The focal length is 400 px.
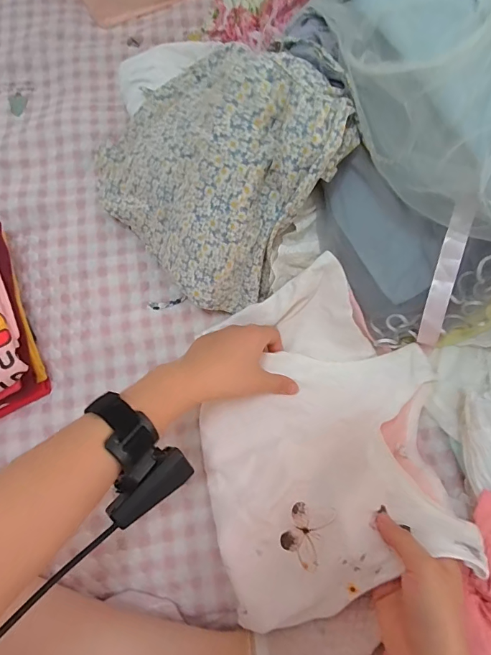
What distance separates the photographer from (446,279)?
39.2 centimetres

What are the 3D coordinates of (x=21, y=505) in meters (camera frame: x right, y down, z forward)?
(-0.132, 0.105, 0.238)

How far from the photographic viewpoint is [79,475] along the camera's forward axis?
0.26 meters

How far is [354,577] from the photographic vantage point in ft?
1.12

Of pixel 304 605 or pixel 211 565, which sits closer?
pixel 304 605

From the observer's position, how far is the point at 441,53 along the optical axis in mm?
353

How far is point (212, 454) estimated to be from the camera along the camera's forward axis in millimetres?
421

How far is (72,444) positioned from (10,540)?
0.06 metres

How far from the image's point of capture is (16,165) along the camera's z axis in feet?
1.77

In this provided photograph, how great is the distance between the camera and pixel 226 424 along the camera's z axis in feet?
1.41

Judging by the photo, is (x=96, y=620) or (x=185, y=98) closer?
(x=96, y=620)

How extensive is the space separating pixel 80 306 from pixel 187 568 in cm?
31.2

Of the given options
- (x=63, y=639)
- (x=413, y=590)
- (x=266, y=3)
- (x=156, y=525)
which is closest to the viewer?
(x=413, y=590)

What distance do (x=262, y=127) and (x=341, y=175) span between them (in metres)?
0.10

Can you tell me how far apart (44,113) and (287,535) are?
62.0 cm

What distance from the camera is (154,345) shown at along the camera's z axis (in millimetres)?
472

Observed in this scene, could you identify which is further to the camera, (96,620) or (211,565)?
(211,565)

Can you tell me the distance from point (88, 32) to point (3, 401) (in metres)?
0.56

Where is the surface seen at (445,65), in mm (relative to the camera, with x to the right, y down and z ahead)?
(173, -226, 350)

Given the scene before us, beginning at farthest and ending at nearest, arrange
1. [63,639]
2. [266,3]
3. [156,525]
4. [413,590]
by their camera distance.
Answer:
[266,3] → [156,525] → [63,639] → [413,590]

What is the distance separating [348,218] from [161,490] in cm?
32.2

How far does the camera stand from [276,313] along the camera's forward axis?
43.9 centimetres

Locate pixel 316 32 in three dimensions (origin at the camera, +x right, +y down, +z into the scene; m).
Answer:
(0.067, -0.279, 0.383)
